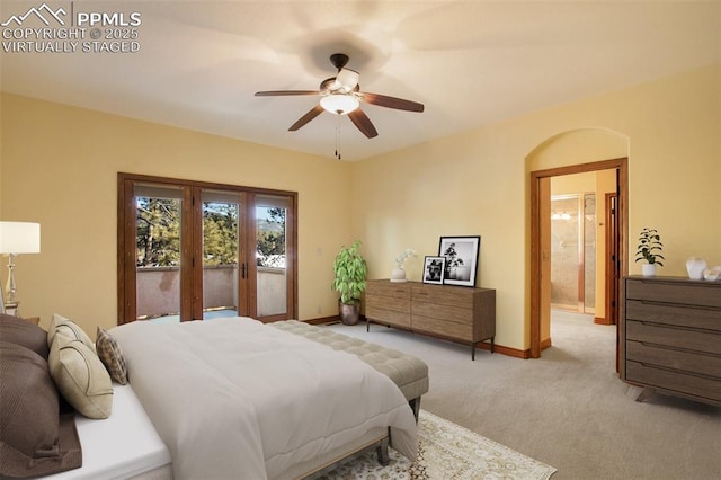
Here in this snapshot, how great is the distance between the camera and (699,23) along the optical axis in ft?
8.01

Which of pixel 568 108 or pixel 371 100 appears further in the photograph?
pixel 568 108

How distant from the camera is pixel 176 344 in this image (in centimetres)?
228

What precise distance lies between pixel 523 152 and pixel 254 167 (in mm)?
3699

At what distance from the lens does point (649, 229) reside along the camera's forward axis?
3.30 metres

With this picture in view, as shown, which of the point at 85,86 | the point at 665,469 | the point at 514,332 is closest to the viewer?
the point at 665,469

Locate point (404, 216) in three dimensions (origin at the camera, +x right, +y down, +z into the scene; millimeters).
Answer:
(705, -366, 5648)

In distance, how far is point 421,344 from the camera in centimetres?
482

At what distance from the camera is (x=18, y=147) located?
11.9 ft

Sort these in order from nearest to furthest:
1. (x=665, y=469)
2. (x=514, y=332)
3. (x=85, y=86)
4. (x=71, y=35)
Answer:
(x=665, y=469) → (x=71, y=35) → (x=85, y=86) → (x=514, y=332)

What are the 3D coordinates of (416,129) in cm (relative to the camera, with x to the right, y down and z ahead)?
(73, -146, 468)

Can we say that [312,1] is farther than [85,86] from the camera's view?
No

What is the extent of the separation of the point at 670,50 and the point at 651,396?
285 centimetres

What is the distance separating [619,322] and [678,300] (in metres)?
0.57

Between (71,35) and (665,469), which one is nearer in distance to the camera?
(665,469)

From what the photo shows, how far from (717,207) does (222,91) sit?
14.8 ft

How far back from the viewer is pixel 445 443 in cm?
238

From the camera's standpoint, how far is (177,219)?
4.71 meters

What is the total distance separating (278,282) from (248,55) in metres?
3.61

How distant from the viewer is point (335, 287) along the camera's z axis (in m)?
6.21

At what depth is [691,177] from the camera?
3.10 meters

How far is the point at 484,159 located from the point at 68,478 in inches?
182

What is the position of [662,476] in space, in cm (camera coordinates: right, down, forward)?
(174, 136, 205)
